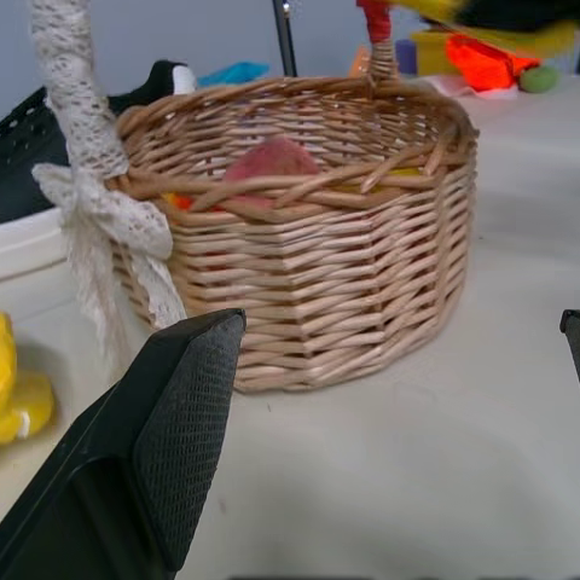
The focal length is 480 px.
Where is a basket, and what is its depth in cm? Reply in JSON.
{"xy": [302, 242], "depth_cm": 17.7}
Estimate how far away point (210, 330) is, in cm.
8.4
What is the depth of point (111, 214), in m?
0.167
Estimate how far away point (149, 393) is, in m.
0.065
